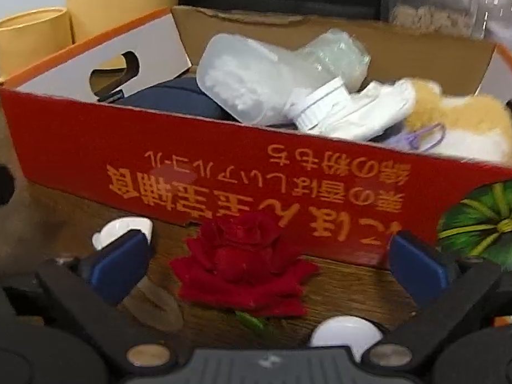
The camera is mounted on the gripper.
[request] What's the actual width across the red flower at <241, 264>?
[reply] 5.3cm
[request] Guess how far the cardboard box at <342, 196> is from the lens.
[reply] 17.5cm
[request] What's the z-distance of the red flower at <241, 264> from the camera?
[reply] 15.7cm
